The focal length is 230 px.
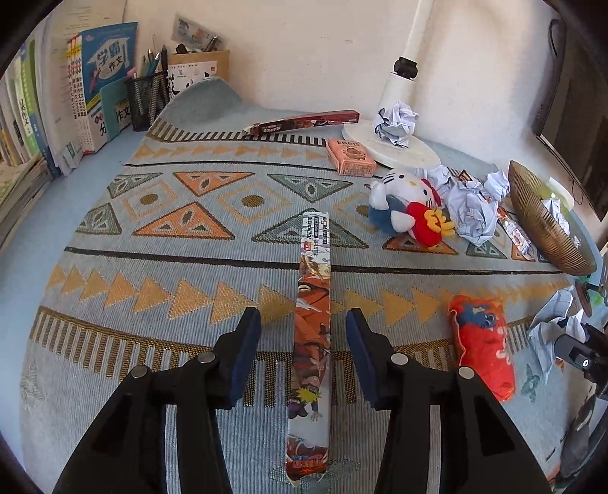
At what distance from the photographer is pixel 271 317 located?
0.130m

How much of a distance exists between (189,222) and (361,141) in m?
0.231

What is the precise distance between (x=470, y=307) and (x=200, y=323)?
0.177 meters

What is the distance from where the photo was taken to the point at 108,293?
117mm

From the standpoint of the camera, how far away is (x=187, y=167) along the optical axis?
0.215m

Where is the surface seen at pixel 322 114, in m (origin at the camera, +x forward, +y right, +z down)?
(0.289, 0.030, -0.198)

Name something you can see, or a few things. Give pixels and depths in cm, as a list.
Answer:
- red snack bag (485, 346): 10.5 cm
- pen cup (148, 99): 25.3 cm
- Hello Kitty plush (409, 205): 16.5 cm
- pink box (352, 156): 22.7 cm
- long printed cartoon box (312, 334): 10.6 cm

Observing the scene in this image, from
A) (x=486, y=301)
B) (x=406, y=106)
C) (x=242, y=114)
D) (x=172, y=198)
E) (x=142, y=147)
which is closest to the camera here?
(x=486, y=301)

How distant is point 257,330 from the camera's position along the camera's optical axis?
109 mm

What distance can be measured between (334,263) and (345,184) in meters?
0.103

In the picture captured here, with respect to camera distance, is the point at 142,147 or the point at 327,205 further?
the point at 142,147

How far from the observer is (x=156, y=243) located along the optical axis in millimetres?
149

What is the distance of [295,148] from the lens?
0.862 ft

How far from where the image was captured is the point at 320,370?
9.6 centimetres

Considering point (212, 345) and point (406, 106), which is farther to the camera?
point (406, 106)

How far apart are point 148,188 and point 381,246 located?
0.222 meters

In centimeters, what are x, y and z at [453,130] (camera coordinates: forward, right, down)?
(36.2, 31.6, -25.6)

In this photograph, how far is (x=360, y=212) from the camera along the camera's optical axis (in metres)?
0.201
